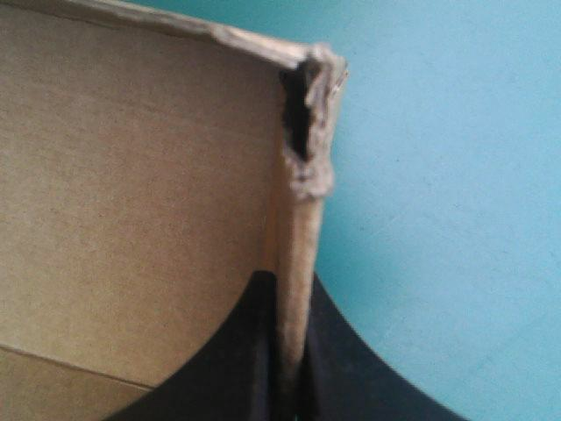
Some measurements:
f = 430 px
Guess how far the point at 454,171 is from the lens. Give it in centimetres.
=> about 21.8 cm
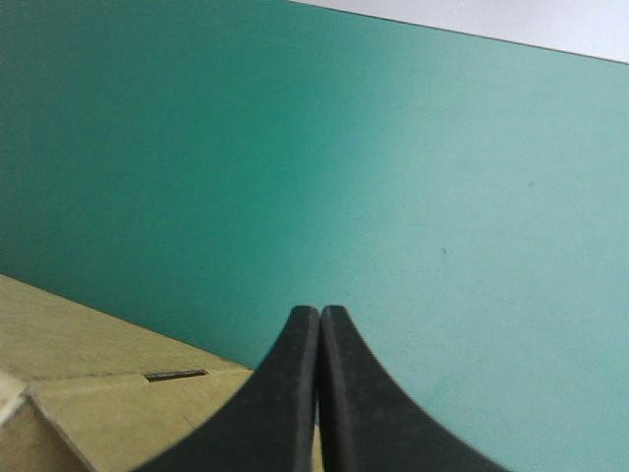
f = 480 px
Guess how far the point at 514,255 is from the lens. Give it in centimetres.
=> about 35.5 cm
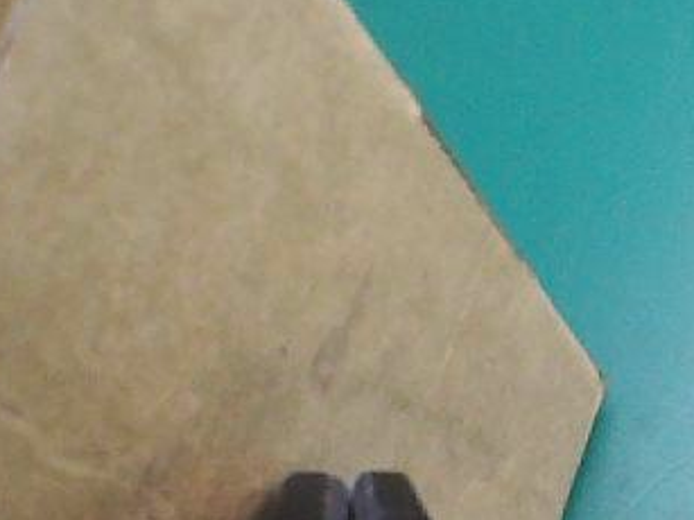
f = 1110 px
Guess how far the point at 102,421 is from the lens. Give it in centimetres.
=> about 9.9 cm
